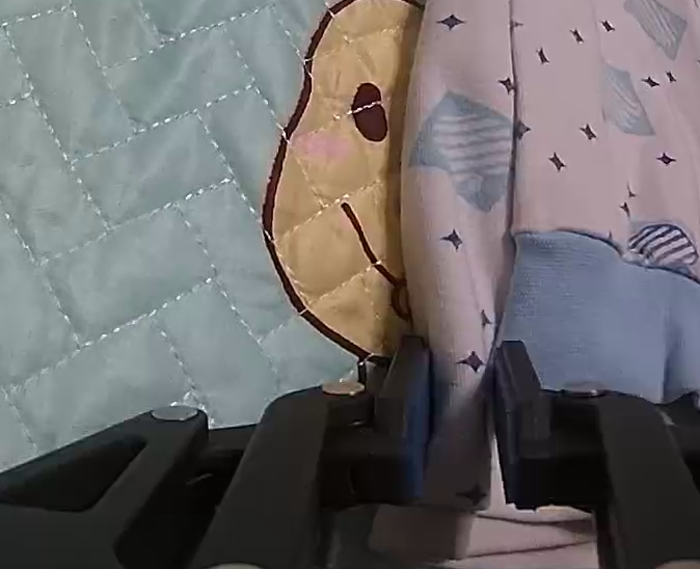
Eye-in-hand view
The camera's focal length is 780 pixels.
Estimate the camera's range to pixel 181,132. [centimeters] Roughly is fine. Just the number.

15

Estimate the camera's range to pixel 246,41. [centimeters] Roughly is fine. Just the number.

16

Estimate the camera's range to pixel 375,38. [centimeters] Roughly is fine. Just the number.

18

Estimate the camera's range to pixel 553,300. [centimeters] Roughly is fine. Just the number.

17

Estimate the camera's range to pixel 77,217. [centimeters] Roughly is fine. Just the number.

13

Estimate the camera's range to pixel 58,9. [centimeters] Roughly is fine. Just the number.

14

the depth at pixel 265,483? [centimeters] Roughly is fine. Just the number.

8

